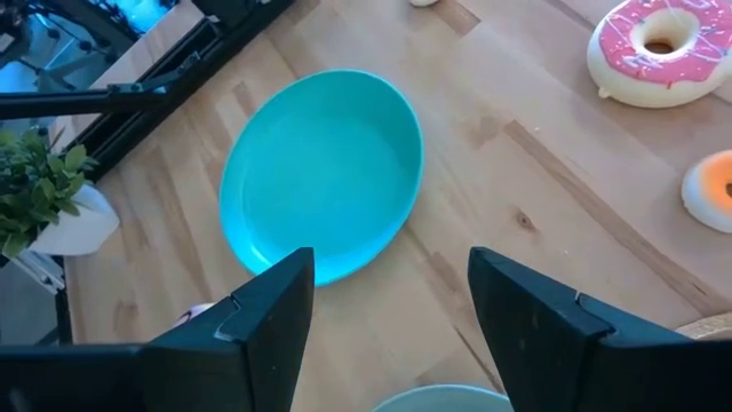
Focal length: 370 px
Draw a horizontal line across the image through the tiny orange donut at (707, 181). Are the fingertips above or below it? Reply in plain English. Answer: In the image, the fingertips are below the tiny orange donut at (707, 181).
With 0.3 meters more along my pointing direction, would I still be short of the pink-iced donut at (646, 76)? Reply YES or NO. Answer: NO
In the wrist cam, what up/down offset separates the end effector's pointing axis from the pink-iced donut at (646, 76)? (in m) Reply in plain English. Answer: The gripper's vertical error to the pink-iced donut at (646, 76), expressed in its own frame, is 0.049 meters up.
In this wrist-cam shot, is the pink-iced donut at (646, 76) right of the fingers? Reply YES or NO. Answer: YES
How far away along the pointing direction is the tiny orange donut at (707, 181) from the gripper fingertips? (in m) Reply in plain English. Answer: The approach depth from the fingertips to the tiny orange donut at (707, 181) is about 0.108 meters.
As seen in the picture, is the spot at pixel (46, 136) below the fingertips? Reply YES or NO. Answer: NO.
